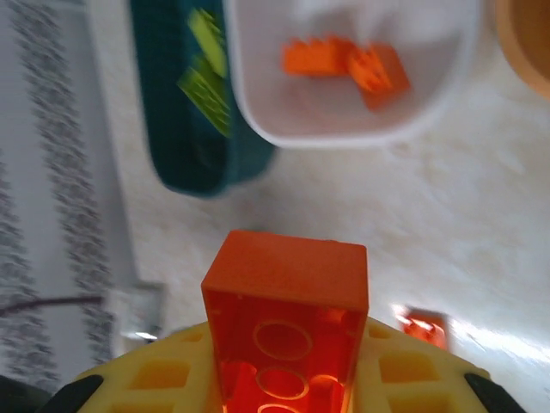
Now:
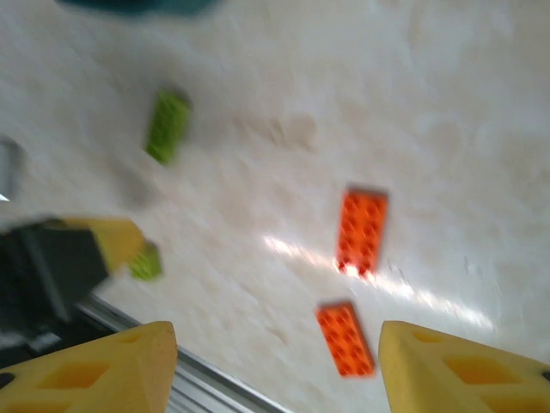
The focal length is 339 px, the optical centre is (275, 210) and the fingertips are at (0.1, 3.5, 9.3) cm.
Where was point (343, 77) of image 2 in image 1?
[378, 213]
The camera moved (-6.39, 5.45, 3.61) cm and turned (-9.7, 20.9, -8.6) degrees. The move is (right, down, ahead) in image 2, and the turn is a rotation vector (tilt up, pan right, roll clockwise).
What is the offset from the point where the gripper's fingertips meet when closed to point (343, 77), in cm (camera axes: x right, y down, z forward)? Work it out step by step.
In image 1: (378, 213)
Lens distortion: small
Corrected for the turn = (378, 213) rotated by (9.7, -20.9, 8.6) degrees = (255, 162)
Shift in x = 255 - 343 = -88 px
Pixels from centre = 255 - 275 = -20 px
Depth = (focal length × move right - pixels from centre × move ahead) / shift = (339 × (-6.39) - (-20) × 3.61) / (-88) = (-2166.21 - (-72.2)) / (-88) = -2094.01 / (-88) = 23.8 cm
Right of the camera = (x - centre x) × depth / focal length = (343 - 275) × 23.8 / 339 = 4.8 cm
Down from the camera = (y - centre y) × depth / focal length = (77 - 210) × 23.8 / 339 = -9.3 cm
Offset = (right, down, depth) - fingertips = (4.8, -9.3, 23.8) - (0.1, 3.5, 9.3) = (4.7, -12.8, 14.5) cm
Is that point where the fingertips would close? no
